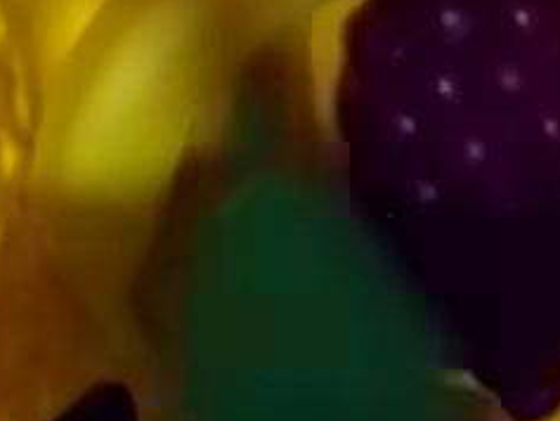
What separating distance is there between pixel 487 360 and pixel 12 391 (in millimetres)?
99

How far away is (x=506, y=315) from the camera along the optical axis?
0.617ft

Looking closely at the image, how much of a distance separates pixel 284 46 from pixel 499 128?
0.165 feet

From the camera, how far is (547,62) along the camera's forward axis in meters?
0.175

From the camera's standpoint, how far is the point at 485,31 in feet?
0.578

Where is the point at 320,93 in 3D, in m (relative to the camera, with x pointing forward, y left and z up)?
(0.204, -0.009, 0.026)

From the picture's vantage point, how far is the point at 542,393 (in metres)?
0.193

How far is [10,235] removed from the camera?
0.576 feet

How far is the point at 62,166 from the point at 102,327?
1.45 inches

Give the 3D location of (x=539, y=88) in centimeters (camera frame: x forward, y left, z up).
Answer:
(17.6, -5.1, 2.4)

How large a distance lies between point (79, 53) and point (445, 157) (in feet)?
0.261

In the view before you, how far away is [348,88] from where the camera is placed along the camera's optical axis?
19.3 centimetres

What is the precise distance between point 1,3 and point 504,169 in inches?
4.08

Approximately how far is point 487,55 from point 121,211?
8.2 centimetres

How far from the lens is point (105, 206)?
7.62 inches

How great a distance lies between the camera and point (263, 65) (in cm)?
19.7

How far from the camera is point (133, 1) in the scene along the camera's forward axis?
188 mm

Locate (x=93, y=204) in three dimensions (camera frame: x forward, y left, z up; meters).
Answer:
(0.193, 0.040, 0.001)
